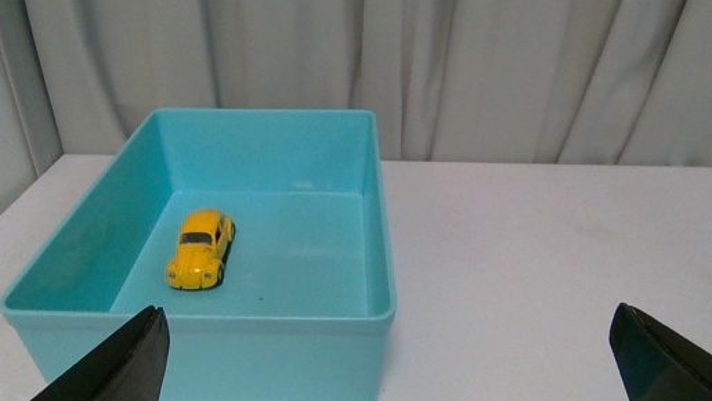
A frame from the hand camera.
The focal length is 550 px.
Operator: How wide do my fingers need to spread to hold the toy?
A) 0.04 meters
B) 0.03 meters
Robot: A) 0.04 meters
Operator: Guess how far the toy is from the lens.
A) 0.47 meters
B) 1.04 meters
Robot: A) 0.47 meters
